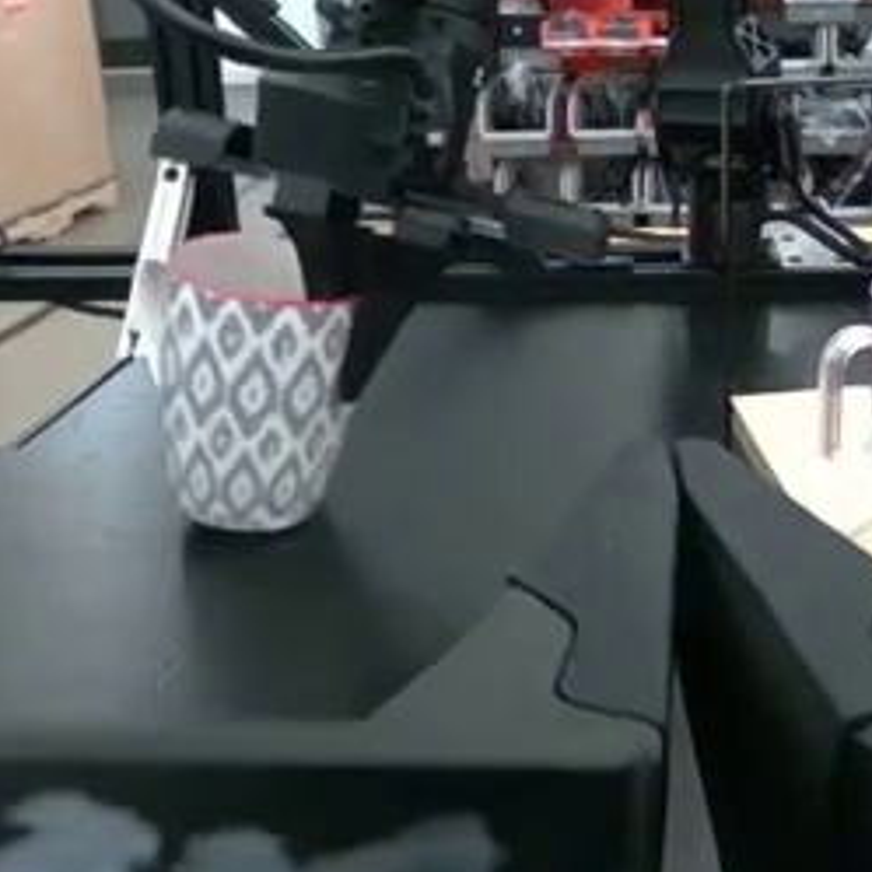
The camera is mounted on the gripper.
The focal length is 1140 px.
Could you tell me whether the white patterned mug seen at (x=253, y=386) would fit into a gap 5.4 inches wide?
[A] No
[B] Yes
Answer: B
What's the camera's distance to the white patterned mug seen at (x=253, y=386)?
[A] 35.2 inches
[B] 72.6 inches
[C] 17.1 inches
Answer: C
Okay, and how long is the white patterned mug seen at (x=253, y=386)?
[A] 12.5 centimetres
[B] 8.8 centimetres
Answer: A
